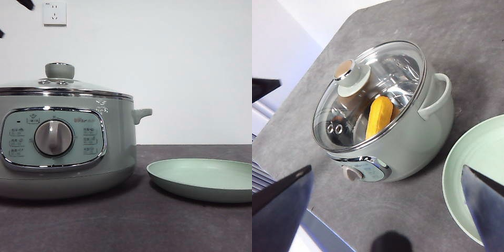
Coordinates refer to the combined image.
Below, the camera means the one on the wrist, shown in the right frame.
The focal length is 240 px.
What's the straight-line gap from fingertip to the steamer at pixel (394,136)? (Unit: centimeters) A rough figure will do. 21 cm
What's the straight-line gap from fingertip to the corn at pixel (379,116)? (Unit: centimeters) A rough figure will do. 31 cm
